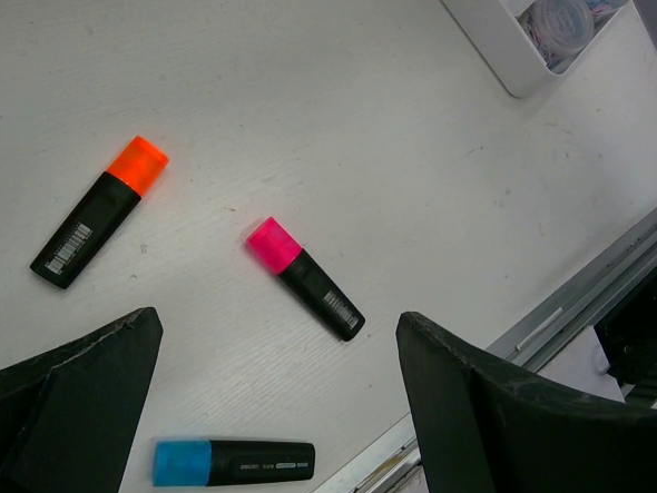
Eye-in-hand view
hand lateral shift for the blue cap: left 2.4 in
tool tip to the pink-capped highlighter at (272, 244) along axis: 4.8 in
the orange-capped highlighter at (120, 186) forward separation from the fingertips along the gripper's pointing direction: 5.0 in
